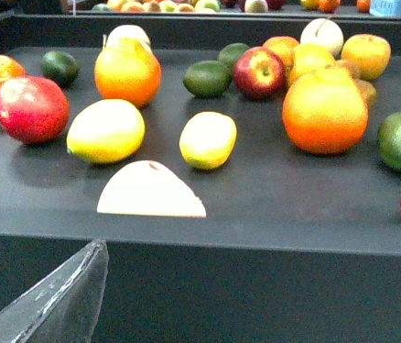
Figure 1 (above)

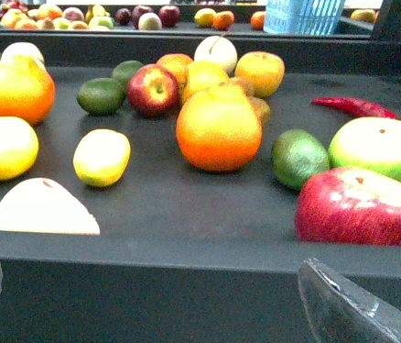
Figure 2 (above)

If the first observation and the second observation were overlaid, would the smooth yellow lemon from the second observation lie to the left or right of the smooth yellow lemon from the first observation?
left
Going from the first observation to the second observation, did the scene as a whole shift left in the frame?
yes
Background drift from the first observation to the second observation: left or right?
left
